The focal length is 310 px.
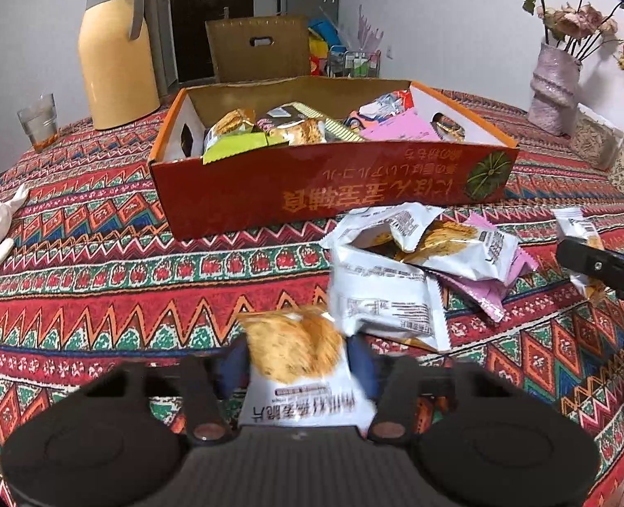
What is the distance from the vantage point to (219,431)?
2.24 inches

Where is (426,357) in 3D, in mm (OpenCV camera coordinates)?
(66, 59, 161)

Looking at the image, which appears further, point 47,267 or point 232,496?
point 47,267

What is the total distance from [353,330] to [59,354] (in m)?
0.19

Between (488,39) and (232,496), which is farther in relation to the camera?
(488,39)

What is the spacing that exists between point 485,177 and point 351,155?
147 millimetres

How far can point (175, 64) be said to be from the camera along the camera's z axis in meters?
3.65

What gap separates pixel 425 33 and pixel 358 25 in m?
1.04

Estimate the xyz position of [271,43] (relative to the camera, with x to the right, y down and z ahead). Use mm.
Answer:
(-145, -796, 959)

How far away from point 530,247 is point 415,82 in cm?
28.7

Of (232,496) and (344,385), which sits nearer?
(232,496)

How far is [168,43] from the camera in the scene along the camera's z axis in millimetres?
3247

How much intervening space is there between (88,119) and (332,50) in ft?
6.85

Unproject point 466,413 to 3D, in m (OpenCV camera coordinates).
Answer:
(0.037, 0.037, 0.059)

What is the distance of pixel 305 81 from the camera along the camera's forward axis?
0.36 meters

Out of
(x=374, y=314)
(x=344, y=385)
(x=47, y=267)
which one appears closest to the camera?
(x=344, y=385)

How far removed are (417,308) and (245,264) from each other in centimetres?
11.8

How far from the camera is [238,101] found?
360mm

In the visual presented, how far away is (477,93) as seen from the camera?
3.278 feet

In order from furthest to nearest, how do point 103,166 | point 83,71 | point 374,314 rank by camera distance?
point 83,71
point 103,166
point 374,314

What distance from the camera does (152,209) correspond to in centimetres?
25.6

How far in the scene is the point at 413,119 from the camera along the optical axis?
0.26 meters

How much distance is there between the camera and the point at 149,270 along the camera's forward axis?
0.663 ft
